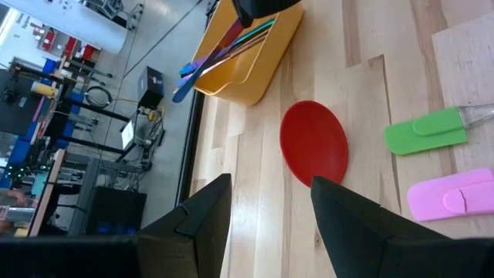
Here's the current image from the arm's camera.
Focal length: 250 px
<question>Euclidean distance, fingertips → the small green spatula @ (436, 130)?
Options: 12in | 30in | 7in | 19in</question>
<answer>7in</answer>
